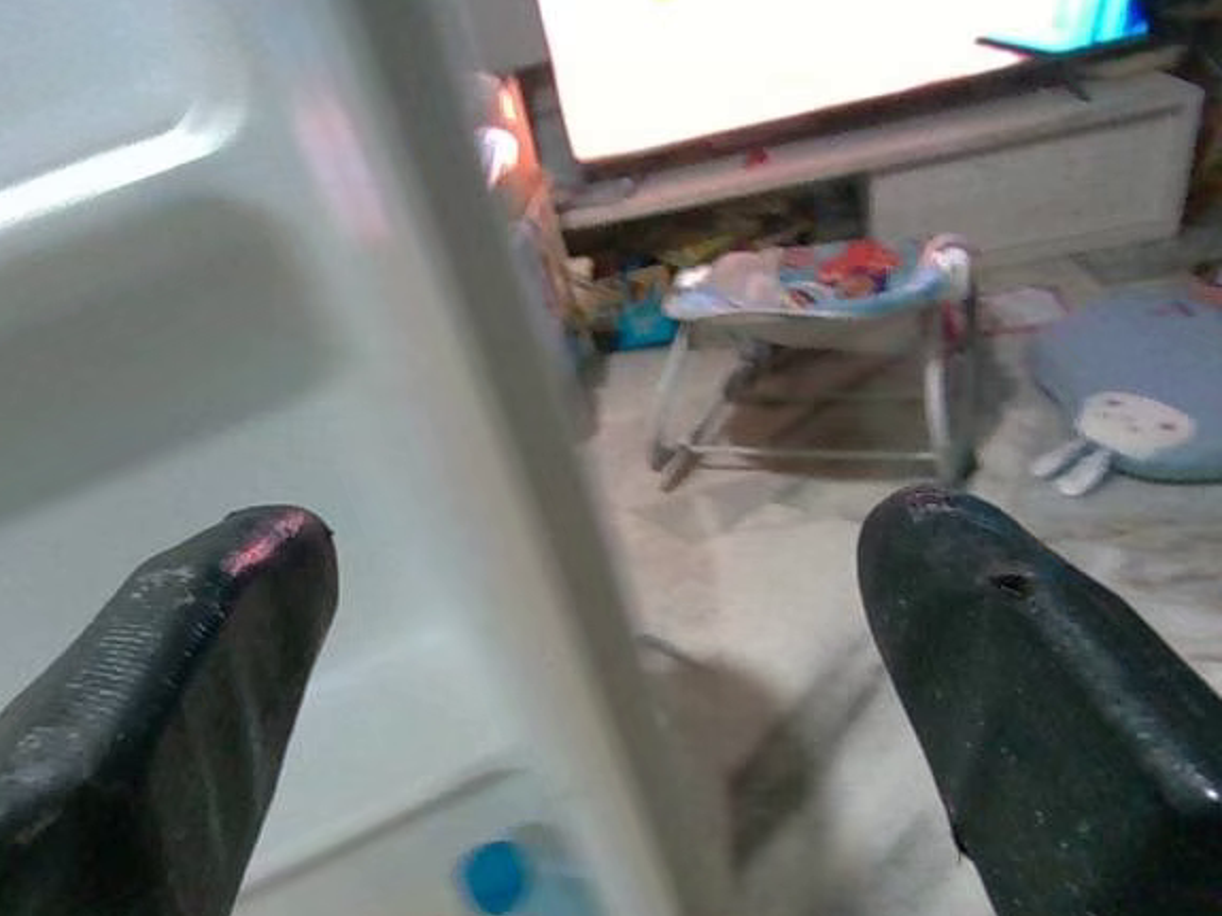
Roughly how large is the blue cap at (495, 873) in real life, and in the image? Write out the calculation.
Real span ≈ 3.2 cm
Endpoints: (482, 847), (514, 910)
Apparent span = √((514 − 482)² + (910 − 847)²) = 71 px
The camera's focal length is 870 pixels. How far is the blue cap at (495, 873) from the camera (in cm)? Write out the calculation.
Distance from the camera = focal length × real span ÷ apparent span = 870 × 3.2 ÷ 71 = 39.2 cm
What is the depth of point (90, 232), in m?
0.18
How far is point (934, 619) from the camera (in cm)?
8.5
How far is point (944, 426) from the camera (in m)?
1.13
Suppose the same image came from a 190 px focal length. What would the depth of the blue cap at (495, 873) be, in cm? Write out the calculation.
Distance from the camera = focal length × real span ÷ apparent span = 190 × 3.2 ÷ 71 = 8.6 cm
